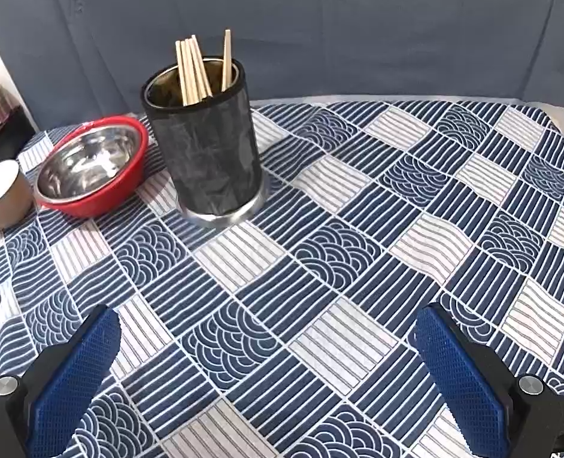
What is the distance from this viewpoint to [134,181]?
437mm

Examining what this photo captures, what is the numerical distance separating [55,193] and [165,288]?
227 mm

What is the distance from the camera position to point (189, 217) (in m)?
0.429

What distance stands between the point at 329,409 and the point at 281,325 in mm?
93

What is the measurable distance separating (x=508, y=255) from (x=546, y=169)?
18.7 cm

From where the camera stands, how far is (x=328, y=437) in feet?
0.892

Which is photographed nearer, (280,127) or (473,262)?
(473,262)

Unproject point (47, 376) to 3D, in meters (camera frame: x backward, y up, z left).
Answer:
(-0.072, -0.038, 0.057)

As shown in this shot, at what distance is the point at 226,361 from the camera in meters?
0.323

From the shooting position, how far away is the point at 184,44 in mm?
349

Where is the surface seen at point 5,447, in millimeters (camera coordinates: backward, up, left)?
(-47, -45, 53)

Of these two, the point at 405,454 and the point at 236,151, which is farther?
the point at 236,151

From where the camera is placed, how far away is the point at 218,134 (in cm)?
33.4

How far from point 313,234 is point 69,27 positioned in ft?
1.617

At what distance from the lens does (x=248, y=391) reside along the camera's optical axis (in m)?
0.304

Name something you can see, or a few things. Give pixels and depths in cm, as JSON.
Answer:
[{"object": "black cylindrical holder", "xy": [212, 148], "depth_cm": 34.1}, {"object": "red bowl", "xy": [94, 163], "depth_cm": 48.6}, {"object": "beige mug", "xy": [1, 193], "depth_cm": 40.8}]

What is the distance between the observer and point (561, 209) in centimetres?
38.4

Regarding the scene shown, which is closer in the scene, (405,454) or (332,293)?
(405,454)
